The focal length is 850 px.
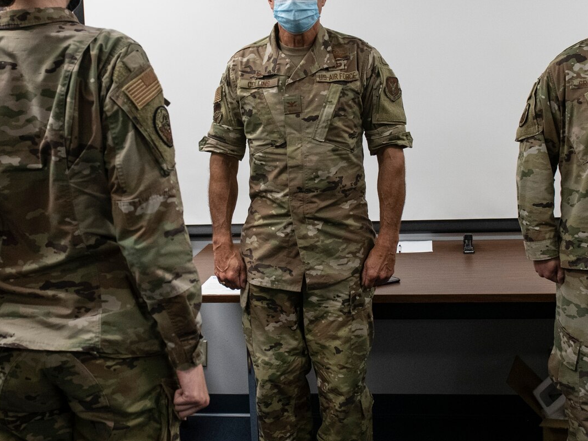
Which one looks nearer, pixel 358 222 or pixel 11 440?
pixel 11 440

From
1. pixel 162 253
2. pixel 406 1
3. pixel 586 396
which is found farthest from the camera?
pixel 406 1

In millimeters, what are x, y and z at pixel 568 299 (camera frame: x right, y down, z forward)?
(795, 230, 2475)

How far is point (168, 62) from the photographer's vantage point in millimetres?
3544

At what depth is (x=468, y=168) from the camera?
3.41 meters

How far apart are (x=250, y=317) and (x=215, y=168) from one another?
0.47 meters

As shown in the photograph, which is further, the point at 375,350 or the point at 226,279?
the point at 375,350

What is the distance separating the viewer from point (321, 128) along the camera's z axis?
8.08 feet

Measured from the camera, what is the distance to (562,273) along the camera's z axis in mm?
2507

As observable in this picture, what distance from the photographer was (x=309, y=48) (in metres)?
2.52

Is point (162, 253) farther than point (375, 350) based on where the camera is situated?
No

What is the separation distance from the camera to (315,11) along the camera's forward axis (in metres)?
2.45

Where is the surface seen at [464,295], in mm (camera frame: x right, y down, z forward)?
(539, 237, 2696)

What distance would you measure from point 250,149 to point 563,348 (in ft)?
3.60

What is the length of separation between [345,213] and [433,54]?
116 centimetres

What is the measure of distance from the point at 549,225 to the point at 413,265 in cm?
72

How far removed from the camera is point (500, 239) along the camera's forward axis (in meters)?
3.42

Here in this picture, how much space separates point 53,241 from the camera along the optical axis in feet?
4.91

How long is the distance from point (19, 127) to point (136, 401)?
0.53 metres

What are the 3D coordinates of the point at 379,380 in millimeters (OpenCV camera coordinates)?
(361, 675, 3586)

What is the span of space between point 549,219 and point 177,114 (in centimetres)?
170

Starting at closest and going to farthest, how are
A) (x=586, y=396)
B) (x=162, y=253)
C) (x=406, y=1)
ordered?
(x=162, y=253) → (x=586, y=396) → (x=406, y=1)

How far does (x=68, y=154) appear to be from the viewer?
1451 mm
